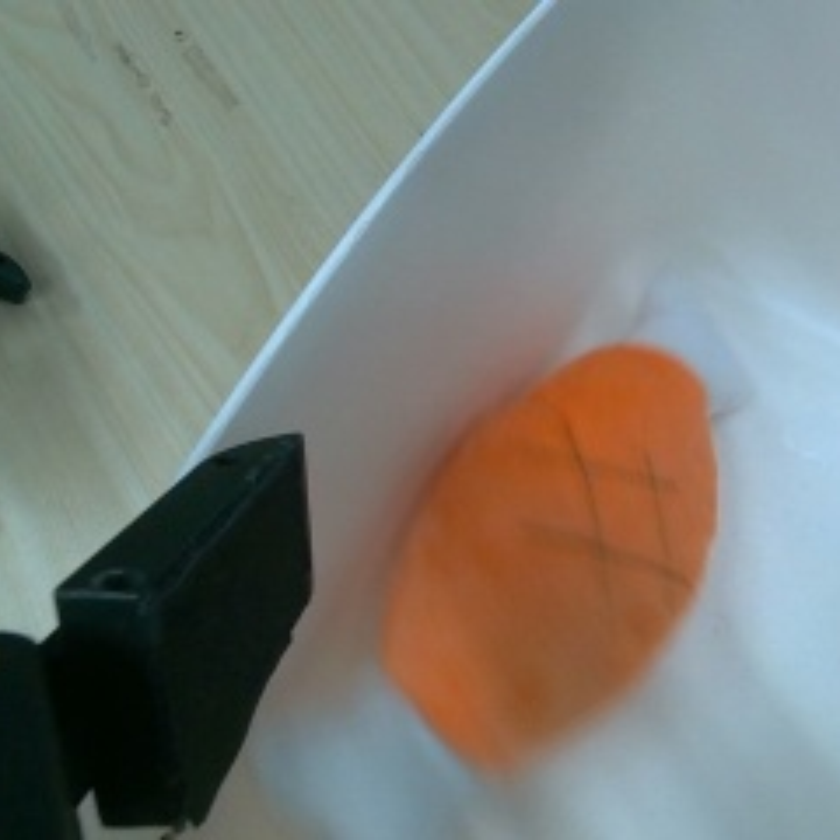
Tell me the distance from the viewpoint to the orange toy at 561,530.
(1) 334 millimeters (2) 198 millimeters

2

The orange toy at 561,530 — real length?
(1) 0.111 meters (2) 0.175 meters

1

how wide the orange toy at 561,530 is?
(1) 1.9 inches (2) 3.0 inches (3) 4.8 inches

2

